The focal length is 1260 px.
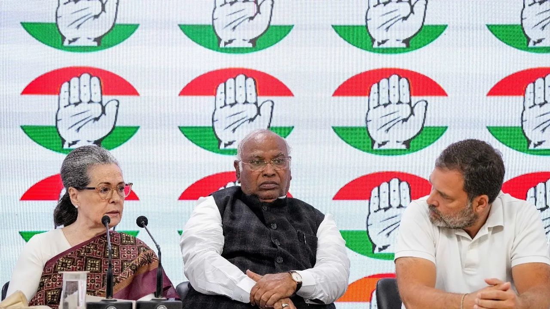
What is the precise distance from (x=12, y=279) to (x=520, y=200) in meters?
2.27

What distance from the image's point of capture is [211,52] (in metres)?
7.35

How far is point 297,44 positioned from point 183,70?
0.69 m

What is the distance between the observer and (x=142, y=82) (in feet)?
24.0

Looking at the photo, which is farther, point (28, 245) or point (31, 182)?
point (31, 182)

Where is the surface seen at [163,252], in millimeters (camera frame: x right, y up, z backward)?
(-647, -570, -7285)

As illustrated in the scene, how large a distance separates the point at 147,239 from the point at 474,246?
250 centimetres

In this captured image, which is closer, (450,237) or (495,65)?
(450,237)

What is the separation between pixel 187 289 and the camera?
20.6 feet

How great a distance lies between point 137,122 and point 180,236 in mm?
719

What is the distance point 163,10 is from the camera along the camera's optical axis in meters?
7.35

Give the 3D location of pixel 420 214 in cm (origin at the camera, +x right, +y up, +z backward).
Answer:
(62, -26, -539)

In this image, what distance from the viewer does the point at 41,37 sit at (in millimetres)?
7262

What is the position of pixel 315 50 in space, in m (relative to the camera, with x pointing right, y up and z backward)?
(0.24, 0.61, -7.40)

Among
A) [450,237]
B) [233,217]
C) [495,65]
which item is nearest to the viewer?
[450,237]

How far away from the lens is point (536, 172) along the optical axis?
7.45 metres

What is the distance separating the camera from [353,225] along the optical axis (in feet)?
24.3

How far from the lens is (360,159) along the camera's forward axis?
7.41 meters

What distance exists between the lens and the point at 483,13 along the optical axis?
746cm

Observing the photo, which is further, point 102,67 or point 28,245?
point 102,67

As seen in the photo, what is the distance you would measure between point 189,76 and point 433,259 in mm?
2552

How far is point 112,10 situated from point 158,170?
0.96m

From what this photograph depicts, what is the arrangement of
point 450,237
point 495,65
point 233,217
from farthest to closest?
point 495,65
point 233,217
point 450,237
